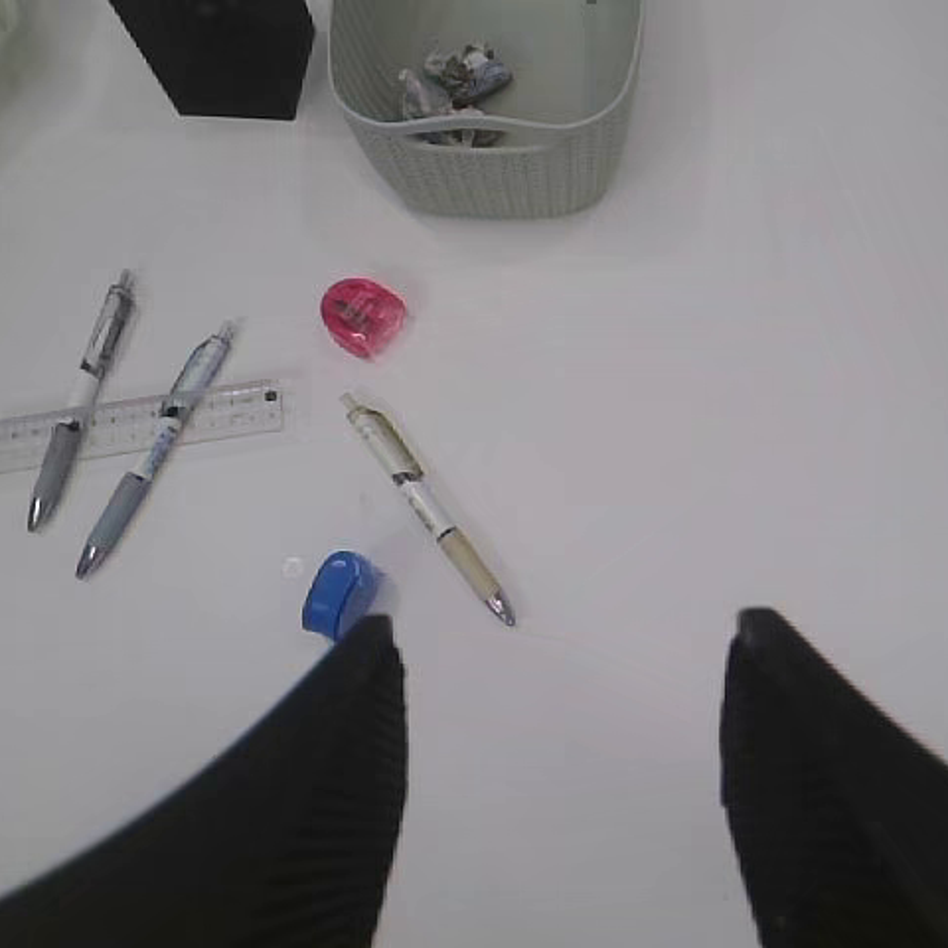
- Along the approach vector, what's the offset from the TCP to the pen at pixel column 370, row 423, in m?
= 0.353
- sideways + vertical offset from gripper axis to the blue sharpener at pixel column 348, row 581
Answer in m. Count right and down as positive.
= [-0.090, 0.165]
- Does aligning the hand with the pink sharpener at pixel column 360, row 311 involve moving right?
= nope
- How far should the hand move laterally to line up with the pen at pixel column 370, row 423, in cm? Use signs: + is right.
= -8.9
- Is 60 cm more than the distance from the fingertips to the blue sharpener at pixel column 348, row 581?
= yep
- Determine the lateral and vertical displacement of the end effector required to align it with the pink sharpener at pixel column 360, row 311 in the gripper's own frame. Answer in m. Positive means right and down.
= [-0.097, 0.077]
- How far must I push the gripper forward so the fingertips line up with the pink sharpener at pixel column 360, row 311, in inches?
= 15.5
